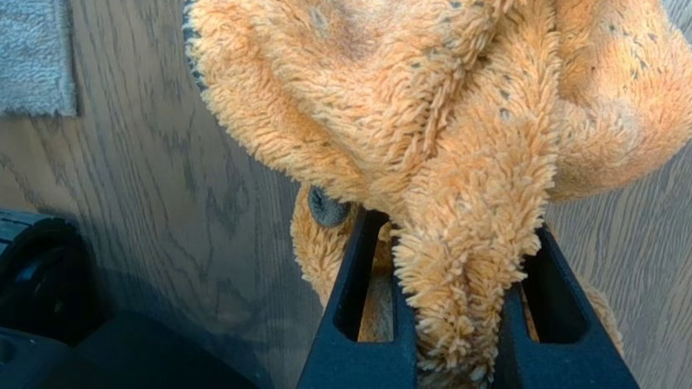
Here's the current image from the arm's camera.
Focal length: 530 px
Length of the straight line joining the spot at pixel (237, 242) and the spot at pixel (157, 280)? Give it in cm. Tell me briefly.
Somewhere around 9.8 cm.

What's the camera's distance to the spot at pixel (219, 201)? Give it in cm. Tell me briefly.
47.1 cm, roughly.

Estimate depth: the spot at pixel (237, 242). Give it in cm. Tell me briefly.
It's 48.6 cm away.

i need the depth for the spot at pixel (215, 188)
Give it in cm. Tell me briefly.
Roughly 46.7 cm from the viewpoint.

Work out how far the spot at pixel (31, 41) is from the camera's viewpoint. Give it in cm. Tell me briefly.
Roughly 42.6 cm from the viewpoint.

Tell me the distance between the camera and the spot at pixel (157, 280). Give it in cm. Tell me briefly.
Somewhere near 52.3 cm.

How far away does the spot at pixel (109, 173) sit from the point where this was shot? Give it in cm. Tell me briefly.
Looks like 48.1 cm.

